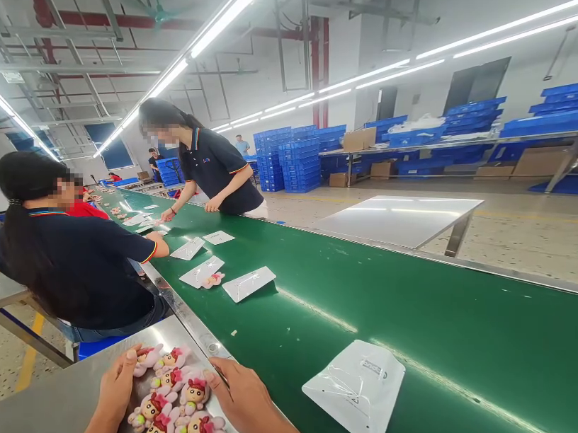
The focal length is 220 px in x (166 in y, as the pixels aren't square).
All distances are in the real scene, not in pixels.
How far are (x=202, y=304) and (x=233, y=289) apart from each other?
0.323 ft

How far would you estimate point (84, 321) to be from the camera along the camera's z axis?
0.523 meters

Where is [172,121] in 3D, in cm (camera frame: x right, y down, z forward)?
(-53.0, -58.7, 98.1)

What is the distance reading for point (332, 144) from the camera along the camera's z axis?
14.223 feet

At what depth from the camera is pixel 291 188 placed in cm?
422.6

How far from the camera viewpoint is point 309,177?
4194 millimetres

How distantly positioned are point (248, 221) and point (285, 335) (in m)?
0.905

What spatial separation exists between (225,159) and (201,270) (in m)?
0.717

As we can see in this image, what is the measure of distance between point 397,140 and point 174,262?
3547 millimetres

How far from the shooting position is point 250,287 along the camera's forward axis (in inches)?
22.48

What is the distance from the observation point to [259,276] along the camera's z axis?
1.960 ft

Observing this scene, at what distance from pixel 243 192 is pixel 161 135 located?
537mm

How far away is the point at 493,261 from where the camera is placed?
2.037m

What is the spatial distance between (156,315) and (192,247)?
14.82 inches

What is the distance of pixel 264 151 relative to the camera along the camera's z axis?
3.963m

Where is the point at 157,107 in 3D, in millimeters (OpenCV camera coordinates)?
(-590, -665, 962)

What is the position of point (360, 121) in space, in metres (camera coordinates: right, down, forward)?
(1.459, -2.806, 6.107)

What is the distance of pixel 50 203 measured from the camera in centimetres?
49.9
